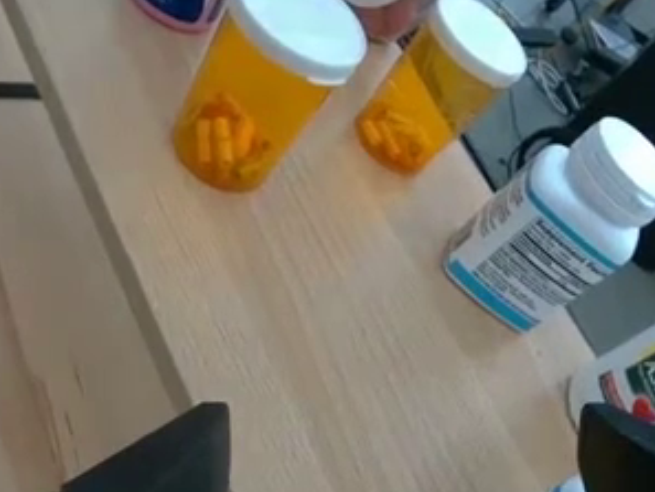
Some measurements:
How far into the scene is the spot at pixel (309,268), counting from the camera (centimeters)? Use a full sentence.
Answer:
The camera depth at the spot at pixel (309,268) is 25.5 cm.
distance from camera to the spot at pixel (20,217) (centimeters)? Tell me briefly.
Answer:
The spot at pixel (20,217) sits 38.2 cm from the camera.
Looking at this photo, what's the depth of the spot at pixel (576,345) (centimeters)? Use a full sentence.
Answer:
The spot at pixel (576,345) is at a depth of 31.2 cm.
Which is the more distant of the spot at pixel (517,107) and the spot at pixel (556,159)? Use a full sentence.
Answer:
Measured from the camera, the farther of the spot at pixel (517,107) and the spot at pixel (556,159) is the spot at pixel (517,107).
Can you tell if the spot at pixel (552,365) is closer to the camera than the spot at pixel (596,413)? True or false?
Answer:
False.
